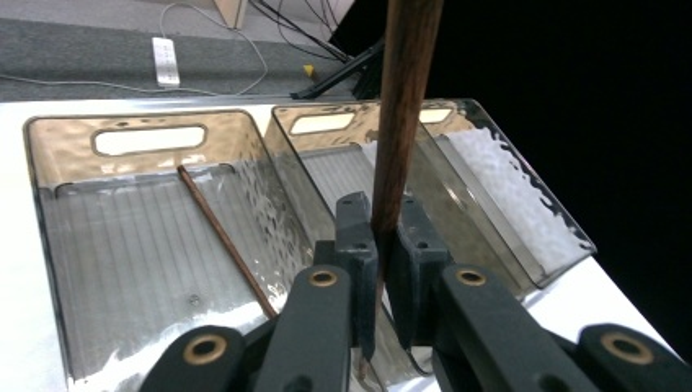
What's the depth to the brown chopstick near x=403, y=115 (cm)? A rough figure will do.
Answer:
Roughly 7 centimetres from the viewpoint.
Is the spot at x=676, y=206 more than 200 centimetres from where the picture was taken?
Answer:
no
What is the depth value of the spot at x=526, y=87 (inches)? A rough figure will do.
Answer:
38 inches, roughly.
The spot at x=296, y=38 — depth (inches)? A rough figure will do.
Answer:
Maybe 69 inches.
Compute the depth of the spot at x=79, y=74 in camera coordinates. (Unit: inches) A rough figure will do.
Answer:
About 44 inches from the camera.
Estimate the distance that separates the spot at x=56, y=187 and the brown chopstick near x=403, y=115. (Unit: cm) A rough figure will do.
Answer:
I get 32 centimetres.
